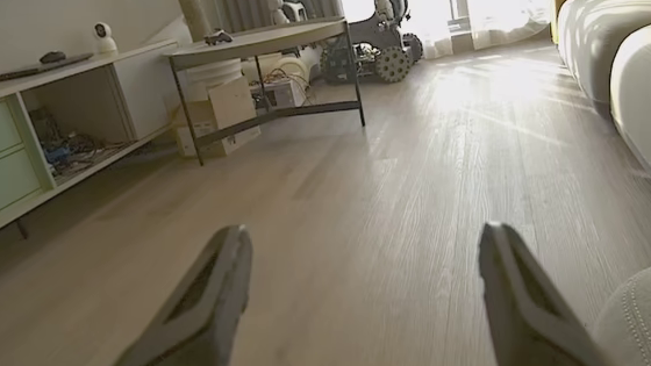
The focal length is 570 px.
The surface at (x=602, y=217) — depth in metres?
Answer: 1.26 meters
Distance of the surface at (x=42, y=100) from camera < 4 meters?
Answer: yes
please estimate depth for the surface at (x=120, y=309)
(in metres)
Answer: 1.40 meters
Give the depth of the surface at (x=26, y=188) relative to the camera. (in metres)
Answer: 1.82 meters
The surface at (x=395, y=1) is less than 4.2 meters from camera, true?
Answer: yes
